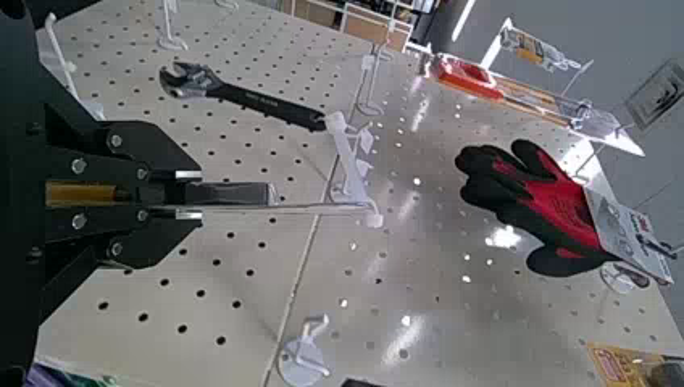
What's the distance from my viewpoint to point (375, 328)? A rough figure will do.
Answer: 0.29 metres
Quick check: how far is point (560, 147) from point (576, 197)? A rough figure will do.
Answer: 0.27 metres
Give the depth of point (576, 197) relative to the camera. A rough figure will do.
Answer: 0.33 metres
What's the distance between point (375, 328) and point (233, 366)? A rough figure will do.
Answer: 0.11 metres
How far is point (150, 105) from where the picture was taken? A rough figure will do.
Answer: 0.39 metres
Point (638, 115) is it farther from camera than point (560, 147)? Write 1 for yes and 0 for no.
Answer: 1
